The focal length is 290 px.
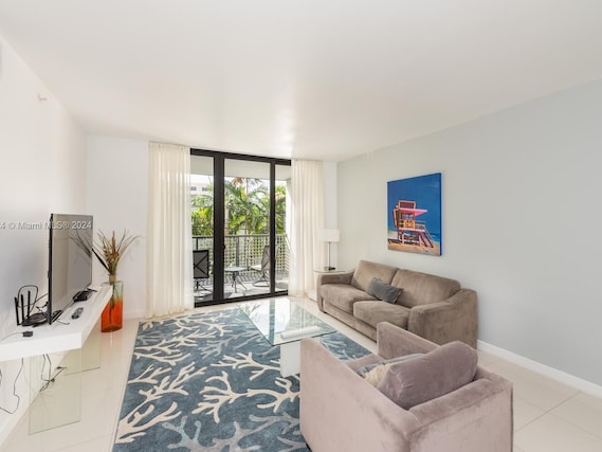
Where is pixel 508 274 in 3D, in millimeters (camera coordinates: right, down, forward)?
(2193, 516, 3085)

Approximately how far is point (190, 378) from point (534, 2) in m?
3.68

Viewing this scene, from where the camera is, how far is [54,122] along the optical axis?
9.00 feet

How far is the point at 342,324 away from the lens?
4.08 metres

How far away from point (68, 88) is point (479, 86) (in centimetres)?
370

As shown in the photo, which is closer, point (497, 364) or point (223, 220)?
point (497, 364)

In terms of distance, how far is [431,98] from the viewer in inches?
111

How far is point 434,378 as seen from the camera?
4.49 feet

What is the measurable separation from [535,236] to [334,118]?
2387mm

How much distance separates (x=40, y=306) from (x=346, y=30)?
3101 millimetres

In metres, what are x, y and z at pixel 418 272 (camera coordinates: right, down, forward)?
(1.58, 0.63, 3.91)

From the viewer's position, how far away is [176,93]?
267cm

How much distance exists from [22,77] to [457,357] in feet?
11.4

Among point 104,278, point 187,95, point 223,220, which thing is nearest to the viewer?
point 187,95

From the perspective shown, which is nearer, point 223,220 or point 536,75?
point 536,75

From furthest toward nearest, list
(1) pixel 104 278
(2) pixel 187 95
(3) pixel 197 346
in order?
(1) pixel 104 278, (3) pixel 197 346, (2) pixel 187 95

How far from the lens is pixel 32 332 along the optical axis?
5.88ft

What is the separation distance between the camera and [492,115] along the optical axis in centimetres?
321

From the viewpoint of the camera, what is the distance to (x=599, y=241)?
2.48 metres

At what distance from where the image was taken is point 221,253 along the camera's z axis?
190 inches

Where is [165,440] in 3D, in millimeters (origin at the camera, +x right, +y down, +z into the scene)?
(-897, 1422, 1890)

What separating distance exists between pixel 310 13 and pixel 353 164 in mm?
3825

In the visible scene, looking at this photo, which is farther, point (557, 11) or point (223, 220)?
point (223, 220)
